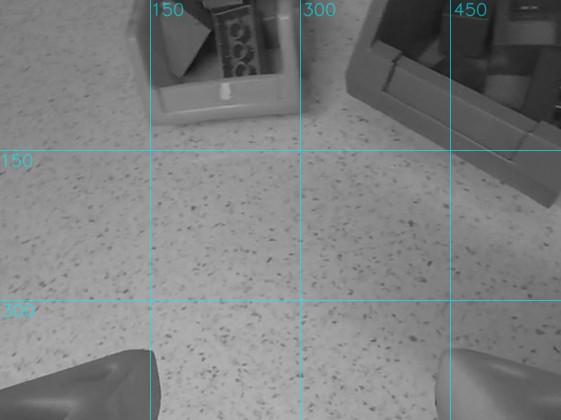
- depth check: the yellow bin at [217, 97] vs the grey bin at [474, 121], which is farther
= yellow bin
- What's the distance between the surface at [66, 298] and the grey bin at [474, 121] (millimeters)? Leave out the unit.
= 297
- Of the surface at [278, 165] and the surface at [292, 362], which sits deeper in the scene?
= surface at [278, 165]
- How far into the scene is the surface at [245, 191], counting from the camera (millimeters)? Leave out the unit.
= 357
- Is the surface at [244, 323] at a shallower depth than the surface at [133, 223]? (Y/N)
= Y
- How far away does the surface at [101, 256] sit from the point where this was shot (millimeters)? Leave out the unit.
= 358
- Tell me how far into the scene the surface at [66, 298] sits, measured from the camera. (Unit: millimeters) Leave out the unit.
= 349
